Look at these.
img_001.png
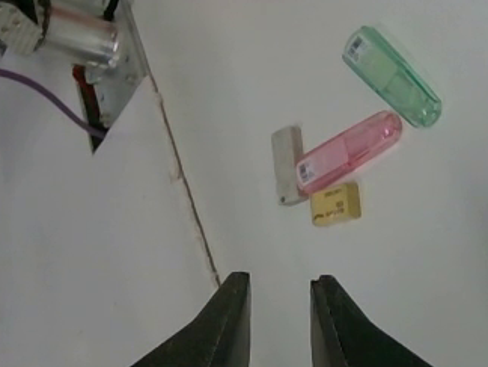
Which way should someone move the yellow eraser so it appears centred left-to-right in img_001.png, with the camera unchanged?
left
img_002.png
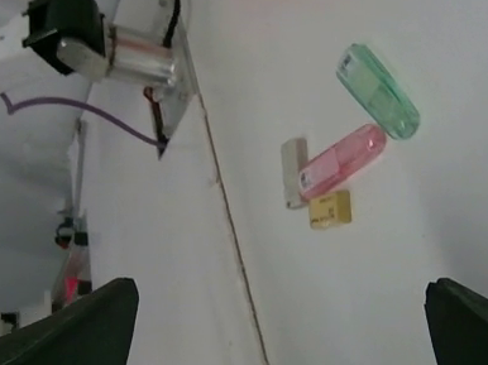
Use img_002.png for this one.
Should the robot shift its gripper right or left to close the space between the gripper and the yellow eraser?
right
